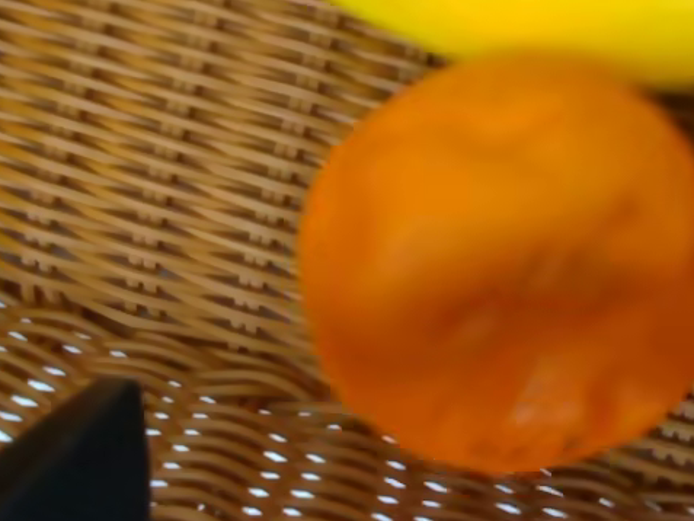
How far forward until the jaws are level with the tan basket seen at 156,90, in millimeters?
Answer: 106
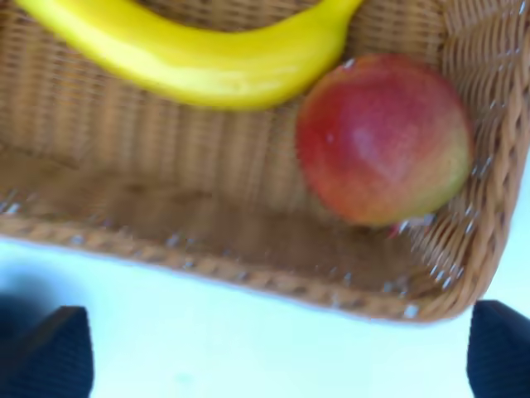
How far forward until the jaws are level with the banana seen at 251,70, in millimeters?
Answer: 155
